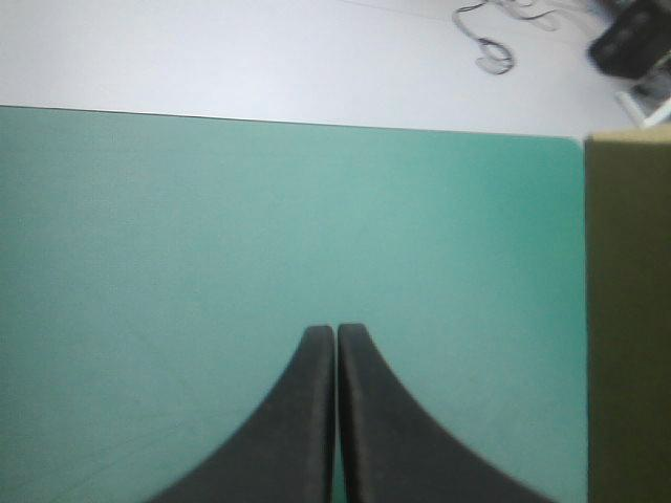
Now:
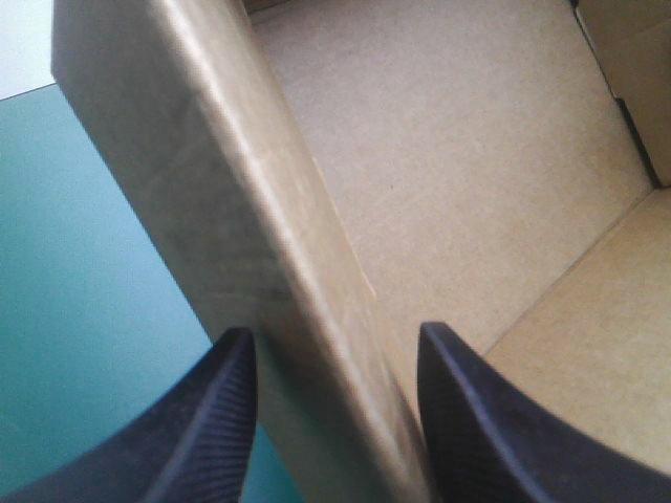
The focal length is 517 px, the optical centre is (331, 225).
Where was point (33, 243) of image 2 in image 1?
[216, 240]
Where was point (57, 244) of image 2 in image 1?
[234, 248]
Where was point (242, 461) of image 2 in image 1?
on the gripper
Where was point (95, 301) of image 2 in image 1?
[260, 305]
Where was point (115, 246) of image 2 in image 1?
[279, 265]
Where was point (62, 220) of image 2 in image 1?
[240, 230]
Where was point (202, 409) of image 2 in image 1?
on the gripper
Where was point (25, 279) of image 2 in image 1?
[207, 267]
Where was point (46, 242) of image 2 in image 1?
[227, 243]
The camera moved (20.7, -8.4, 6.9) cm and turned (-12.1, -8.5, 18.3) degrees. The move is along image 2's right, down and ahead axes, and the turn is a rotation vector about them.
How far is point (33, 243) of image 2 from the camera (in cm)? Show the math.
Same point in image 1: (216, 240)
Lens distortion: small
Corrected for the turn = (216, 240) rotated by (12.1, 8.5, -18.3) degrees = (286, 155)
Parallax in x = 286 - 33 = 253 px
Pixels from centre = 286 - 331 = -45 px
Depth = (focal length * move right - pixels from centre * move ahead) / parallax = (517 * 20.7 - (-45) * 6.9) / 253 = (10701.9 - (-310.5)) / 253 = 11012.4 / 253 = 43.5 cm
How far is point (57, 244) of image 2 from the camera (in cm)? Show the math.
Same point in image 1: (234, 248)
Lens distortion: small
Corrected for the turn = (234, 248) rotated by (12.1, 8.5, -18.3) degrees = (305, 157)
Parallax in x = 305 - 57 = 248 px
Pixels from centre = 305 - 331 = -26 px
Depth = (focal length * move right - pixels from centre * move ahead) / parallax = (517 * 20.7 - (-26) * 6.9) / 248 = (10701.9 - (-179.4)) / 248 = 10881.3 / 248 = 43.9 cm
